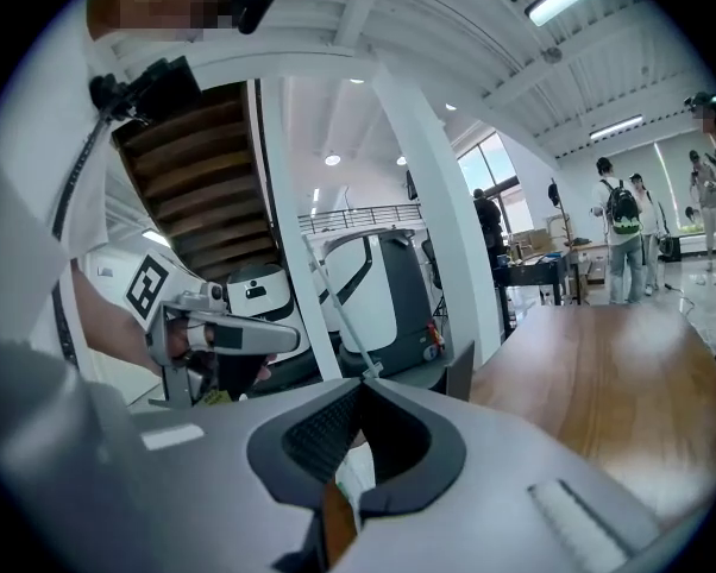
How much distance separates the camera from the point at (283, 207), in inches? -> 31.0 inches
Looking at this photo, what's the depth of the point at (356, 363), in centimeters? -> 116.6 centimeters
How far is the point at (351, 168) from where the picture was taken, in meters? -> 5.980 meters
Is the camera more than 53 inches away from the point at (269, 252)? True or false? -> true
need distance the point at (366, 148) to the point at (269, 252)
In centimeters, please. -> 560.7 centimeters
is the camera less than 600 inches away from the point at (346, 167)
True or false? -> true
